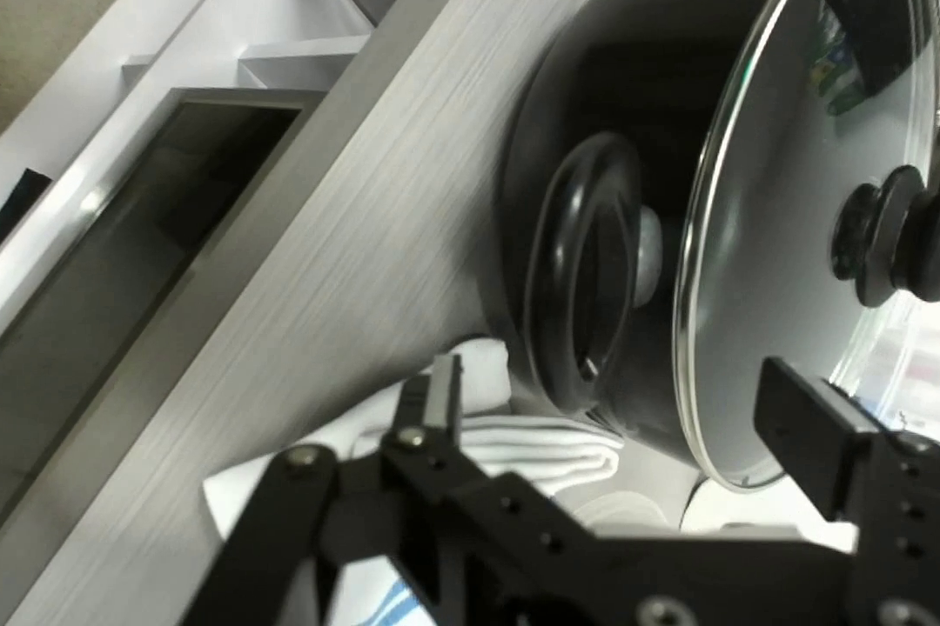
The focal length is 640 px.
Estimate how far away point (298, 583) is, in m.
0.09
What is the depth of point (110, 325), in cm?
37.8
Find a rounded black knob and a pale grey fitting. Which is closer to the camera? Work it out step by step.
Rounded black knob: pixel (911, 236), depth ≈ 24.9 cm
Pale grey fitting: pixel (647, 257), depth ≈ 22.5 cm
Comparison: 22.5 < 24.9
Answer: pale grey fitting
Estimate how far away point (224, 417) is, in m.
0.23
